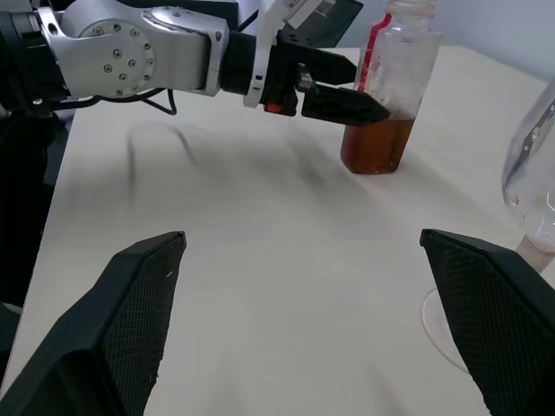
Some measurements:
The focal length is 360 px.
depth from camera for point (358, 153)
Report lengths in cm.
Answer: 32.9 cm
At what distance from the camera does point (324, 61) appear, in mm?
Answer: 297 mm
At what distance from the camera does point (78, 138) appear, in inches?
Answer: 14.0 in
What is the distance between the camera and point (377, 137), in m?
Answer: 0.319 m
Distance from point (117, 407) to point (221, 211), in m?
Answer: 0.224 m
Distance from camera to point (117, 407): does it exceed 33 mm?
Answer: yep
